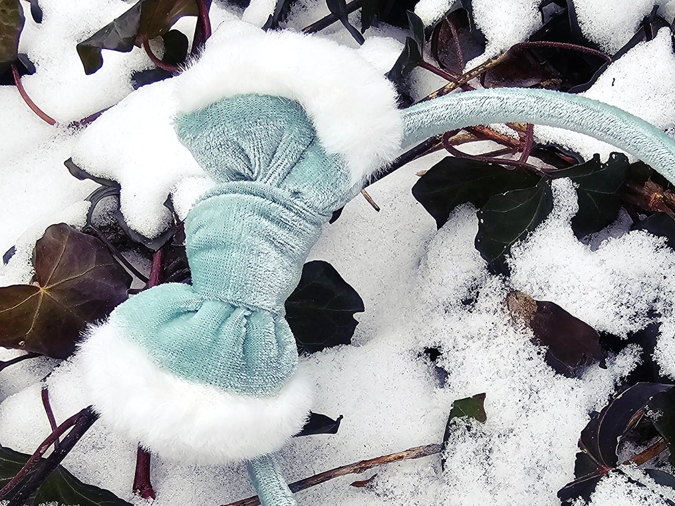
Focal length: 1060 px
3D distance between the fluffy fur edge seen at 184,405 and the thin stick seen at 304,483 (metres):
0.075
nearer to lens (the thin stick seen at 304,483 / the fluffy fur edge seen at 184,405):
fluffy fur edge
